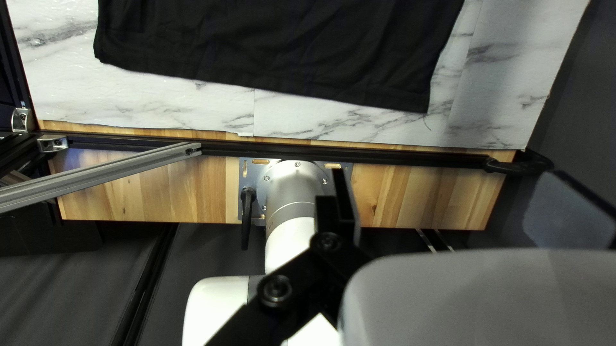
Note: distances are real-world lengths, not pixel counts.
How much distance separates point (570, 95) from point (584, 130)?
59mm

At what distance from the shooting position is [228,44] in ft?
1.501

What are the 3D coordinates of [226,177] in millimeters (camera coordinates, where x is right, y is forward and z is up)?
(-118, 559, -5)

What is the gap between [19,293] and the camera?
0.531m

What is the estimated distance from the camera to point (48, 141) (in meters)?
0.470

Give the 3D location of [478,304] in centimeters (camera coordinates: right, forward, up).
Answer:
(3.6, 6.8, -2.6)

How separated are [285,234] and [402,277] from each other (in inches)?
12.98

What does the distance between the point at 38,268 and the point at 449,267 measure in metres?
0.700

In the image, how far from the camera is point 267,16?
0.447 meters

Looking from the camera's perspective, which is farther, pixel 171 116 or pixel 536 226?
pixel 171 116

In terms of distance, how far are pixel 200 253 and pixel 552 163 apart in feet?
2.032

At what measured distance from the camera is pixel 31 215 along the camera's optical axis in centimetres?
56.1

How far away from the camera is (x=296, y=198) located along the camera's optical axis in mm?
447

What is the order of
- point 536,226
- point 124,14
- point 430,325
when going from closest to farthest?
point 430,325, point 536,226, point 124,14

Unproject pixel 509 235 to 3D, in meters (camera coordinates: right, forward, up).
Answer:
(0.396, 0.632, -0.114)

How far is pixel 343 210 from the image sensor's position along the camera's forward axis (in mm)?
116

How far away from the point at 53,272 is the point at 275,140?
1.422ft

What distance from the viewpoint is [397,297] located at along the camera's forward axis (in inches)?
2.78

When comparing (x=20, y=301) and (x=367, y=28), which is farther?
(x=20, y=301)

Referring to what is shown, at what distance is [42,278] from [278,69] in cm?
51.2

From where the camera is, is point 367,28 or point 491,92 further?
point 491,92

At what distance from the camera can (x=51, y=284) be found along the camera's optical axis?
54.3 centimetres

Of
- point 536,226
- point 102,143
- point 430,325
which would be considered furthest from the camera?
point 102,143
